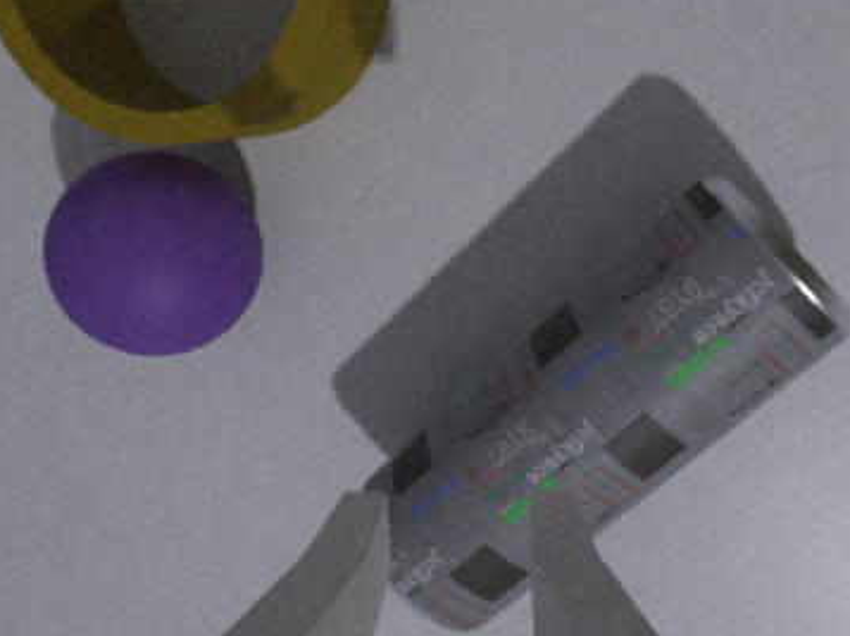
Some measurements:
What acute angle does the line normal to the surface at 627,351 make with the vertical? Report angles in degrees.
24 degrees
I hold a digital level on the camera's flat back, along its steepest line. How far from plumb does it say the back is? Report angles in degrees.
70 degrees
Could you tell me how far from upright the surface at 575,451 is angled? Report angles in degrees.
87 degrees
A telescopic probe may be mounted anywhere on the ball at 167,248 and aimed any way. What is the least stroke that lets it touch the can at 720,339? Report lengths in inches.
2.3 in
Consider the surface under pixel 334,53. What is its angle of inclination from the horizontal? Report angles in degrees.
90 degrees
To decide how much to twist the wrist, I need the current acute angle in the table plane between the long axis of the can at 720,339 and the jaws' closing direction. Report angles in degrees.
43 degrees
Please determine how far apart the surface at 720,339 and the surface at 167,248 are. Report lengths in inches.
5.3 in
